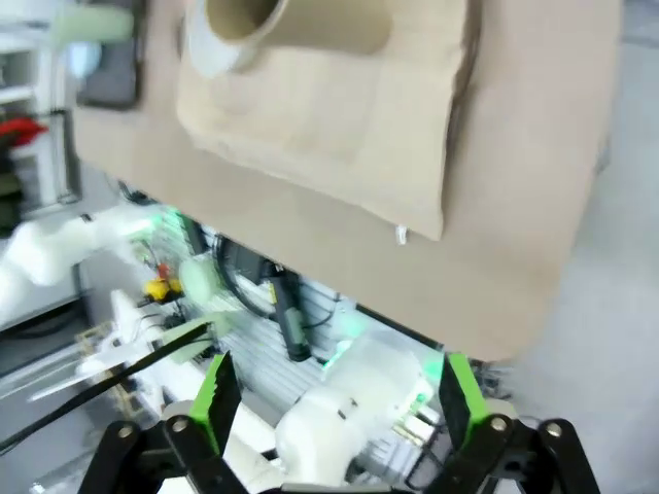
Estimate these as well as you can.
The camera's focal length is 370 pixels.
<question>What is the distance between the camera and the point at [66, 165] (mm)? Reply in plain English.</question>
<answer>The camera is separated from the point at [66, 165] by 3294 mm.</answer>
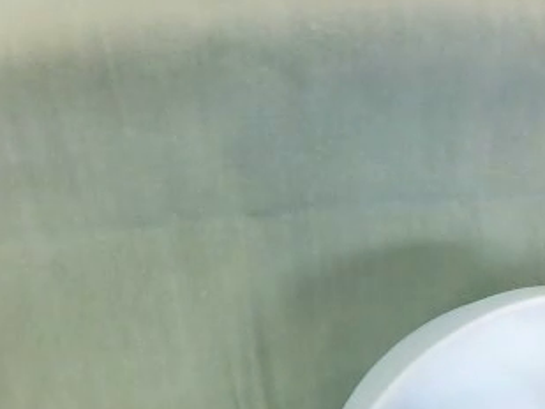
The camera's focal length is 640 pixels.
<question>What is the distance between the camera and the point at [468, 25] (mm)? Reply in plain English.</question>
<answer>The camera is separated from the point at [468, 25] by 175 mm.</answer>
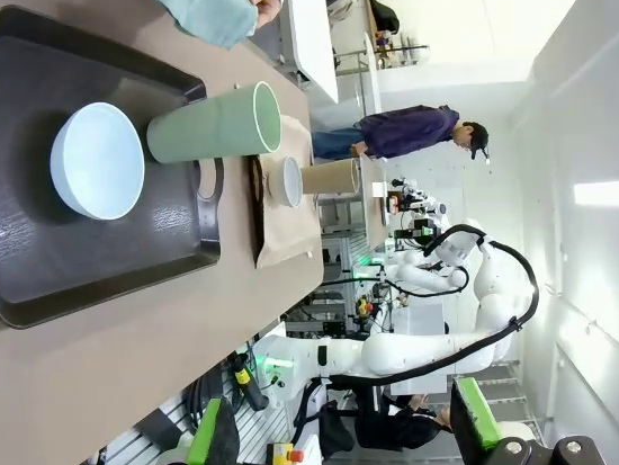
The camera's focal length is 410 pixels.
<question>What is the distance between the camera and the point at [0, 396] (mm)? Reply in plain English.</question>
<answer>The camera is separated from the point at [0, 396] by 265 mm.</answer>
